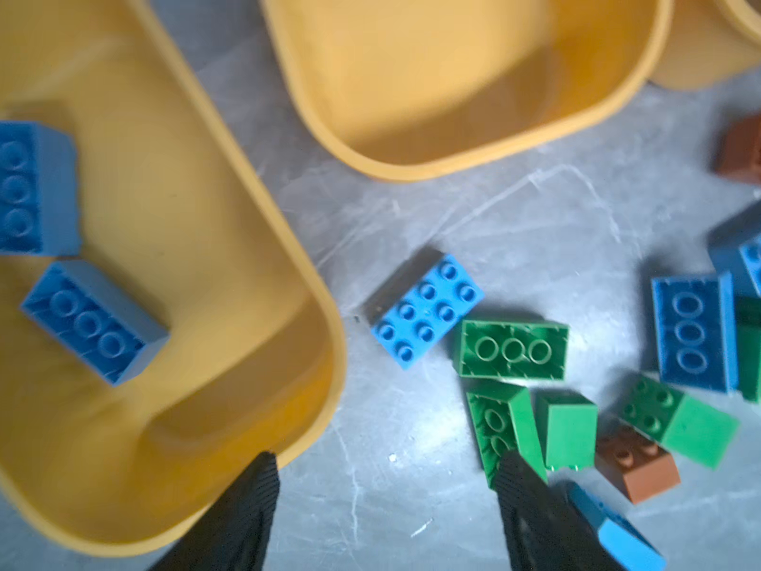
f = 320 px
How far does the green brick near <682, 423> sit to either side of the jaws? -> 17.2 cm right
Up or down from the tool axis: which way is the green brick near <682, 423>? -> down
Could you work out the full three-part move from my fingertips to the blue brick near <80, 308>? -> 16.8 cm left / 0.1 cm up / 9.2 cm forward
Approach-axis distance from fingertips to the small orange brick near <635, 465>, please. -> 6.3 cm
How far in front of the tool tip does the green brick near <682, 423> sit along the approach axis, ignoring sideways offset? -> 7.0 cm
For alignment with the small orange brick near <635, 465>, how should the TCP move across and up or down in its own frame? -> 14.8 cm right / 8.6 cm down
